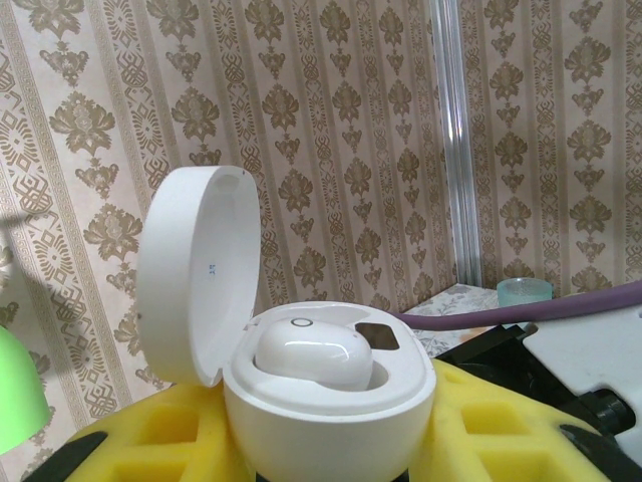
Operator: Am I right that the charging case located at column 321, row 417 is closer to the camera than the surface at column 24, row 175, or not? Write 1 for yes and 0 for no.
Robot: 1
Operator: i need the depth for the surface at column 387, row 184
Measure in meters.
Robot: Depth: 0.786 m.
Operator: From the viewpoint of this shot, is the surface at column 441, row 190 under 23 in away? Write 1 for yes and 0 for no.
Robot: 0
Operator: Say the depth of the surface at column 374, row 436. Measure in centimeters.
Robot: About 5.7 cm from the camera.
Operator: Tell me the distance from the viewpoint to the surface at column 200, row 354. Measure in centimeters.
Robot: The surface at column 200, row 354 sits about 6.3 cm away.
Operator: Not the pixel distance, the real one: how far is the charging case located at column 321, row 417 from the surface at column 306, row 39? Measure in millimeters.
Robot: 699 mm
